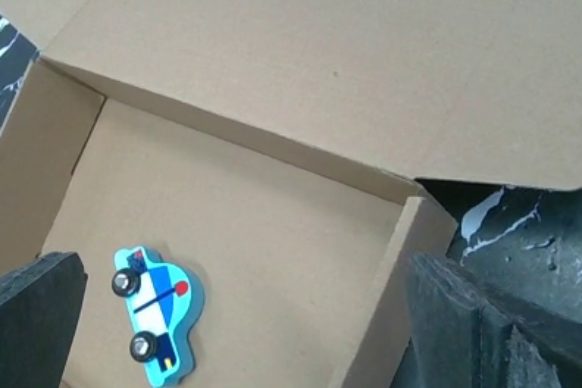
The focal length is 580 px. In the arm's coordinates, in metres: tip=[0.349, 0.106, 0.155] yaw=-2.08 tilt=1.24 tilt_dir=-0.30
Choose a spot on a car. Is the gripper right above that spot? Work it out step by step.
Car: at (155, 315)
Where the gripper would land: (403, 314)
Gap right in the image ≈ -0.132 m
Gap up in the image ≈ 0.005 m
Image right, in the arm's axes = (cos(yaw), sin(yaw)) = (cos(-2.08), sin(-2.08)) = (-0.487, -0.873)
Image up, in the arm's axes = (-sin(yaw), cos(yaw)) = (0.873, -0.487)
Move = gap right × image right + gap up × image up = -0.132 × (-0.487, -0.873) + 0.005 × (0.873, -0.487) = (0.069, 0.113) m
New position = tip + move = (0.349, 0.106) + (0.069, 0.113) = (0.418, 0.219) m
Distance to move = √(0.069² + 0.113²) = 0.132 m
Lined up (within 0.02 m)? 0.132 ≥ 0.02, so no
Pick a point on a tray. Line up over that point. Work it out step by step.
Tray: at (285, 328)
Where the gripper would land: (403, 314)
Gap right in the image ≈ -0.062 m
Gap up in the image ≈ -0.004 m
Image right, in the arm's axes = (cos(yaw), sin(yaw)) = (cos(-2.08), sin(-2.08)) = (-0.487, -0.873)
Image up, in the arm's axes = (-sin(yaw), cos(yaw)) = (0.873, -0.487)
Move = gap right × image right + gap up × image up = -0.062 × (-0.487, -0.873) + (-0.004) × (0.873, -0.487) = (0.027, 0.056) m
New position = tip + move = (0.349, 0.106) + (0.027, 0.056) = (0.376, 0.162) m
Distance to move = √(0.027² + 0.056²) = 0.062 m
Lined up already (within 0.02 m)? 0.062 ≥ 0.02, so no
